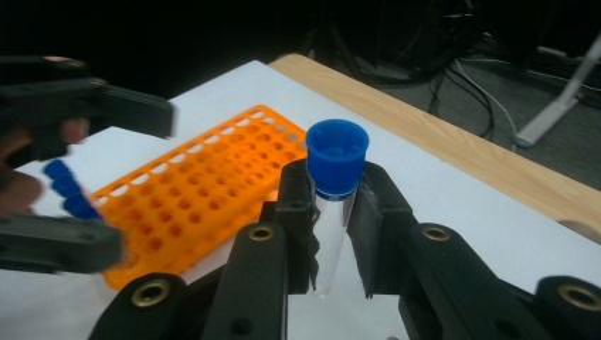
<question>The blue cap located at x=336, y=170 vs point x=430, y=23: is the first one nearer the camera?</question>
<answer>yep</answer>
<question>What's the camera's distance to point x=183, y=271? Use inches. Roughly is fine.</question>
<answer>11</answer>
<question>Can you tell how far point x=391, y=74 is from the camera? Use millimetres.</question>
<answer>1596</answer>
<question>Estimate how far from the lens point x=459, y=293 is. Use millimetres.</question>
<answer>52</answer>
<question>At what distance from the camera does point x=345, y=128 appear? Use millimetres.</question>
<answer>69</answer>
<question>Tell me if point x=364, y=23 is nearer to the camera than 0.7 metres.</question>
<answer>nope</answer>
